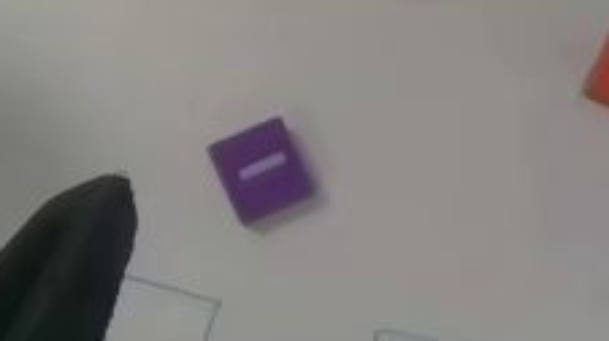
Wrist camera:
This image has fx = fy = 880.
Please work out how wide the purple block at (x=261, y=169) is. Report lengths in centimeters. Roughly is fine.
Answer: I'd estimate 3 cm.
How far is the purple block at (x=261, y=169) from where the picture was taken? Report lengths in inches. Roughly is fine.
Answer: Looks like 13 in.
